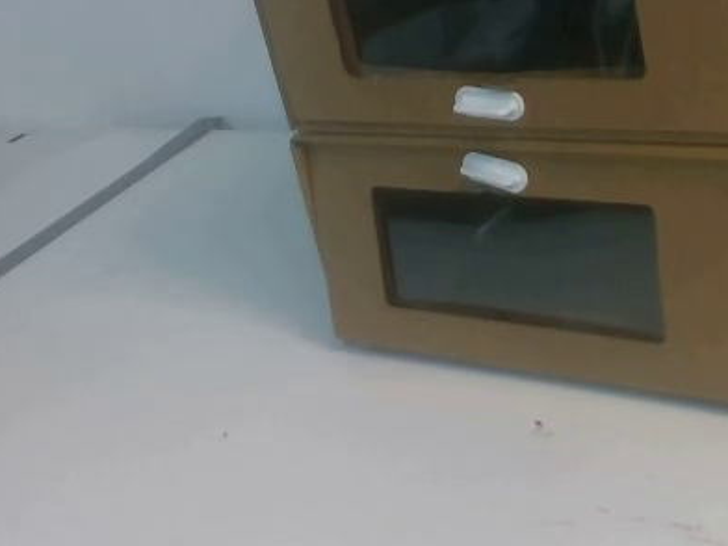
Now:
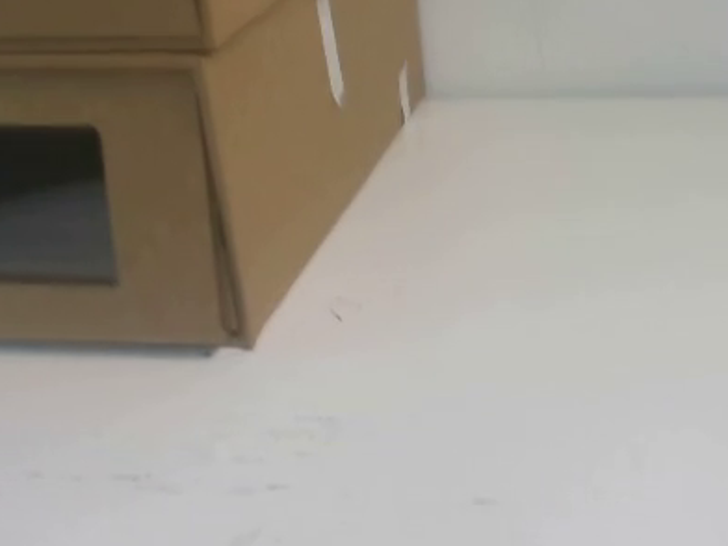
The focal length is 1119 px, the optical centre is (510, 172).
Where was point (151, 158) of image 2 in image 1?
[697, 237]
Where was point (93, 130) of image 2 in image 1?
[649, 209]
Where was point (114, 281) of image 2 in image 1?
[661, 340]
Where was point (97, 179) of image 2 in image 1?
[650, 249]
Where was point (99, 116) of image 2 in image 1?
[654, 197]
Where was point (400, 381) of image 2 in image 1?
out of view
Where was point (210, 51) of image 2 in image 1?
out of view
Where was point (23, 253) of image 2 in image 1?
[583, 307]
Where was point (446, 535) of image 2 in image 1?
out of view
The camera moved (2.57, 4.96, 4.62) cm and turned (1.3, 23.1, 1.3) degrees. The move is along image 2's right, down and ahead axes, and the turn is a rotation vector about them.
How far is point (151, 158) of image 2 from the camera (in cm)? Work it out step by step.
Same point in image 1: (697, 237)
Lens distortion: small
Corrected for the turn = (697, 237) rotated by (-1.3, -23.1, -1.3) degrees = (241, 265)
Disparity in y = 265 - 158 = 107 px
Pixels from centre = 265 - 172 = 93 px
Depth = (focal length * move down - pixels from centre * move ahead) / disparity = (1119 * 4.96 - 93 * 4.62) / 107 = (5550.24 - 429.66) / 107 = 5120.58 / 107 = 47.9 cm
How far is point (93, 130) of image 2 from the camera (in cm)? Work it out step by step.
Same point in image 1: (649, 209)
Lens distortion: small
Corrected for the turn = (649, 209) rotated by (-1.3, -23.1, -1.3) degrees = (190, 238)
Disparity in y = 238 - 130 = 108 px
Pixels from centre = 238 - 172 = 66 px
Depth = (focal length * move down - pixels from centre * move ahead) / disparity = (1119 * 4.96 - 66 * 4.62) / 108 = (5550.24 - 304.92) / 108 = 5245.32 / 108 = 48.6 cm
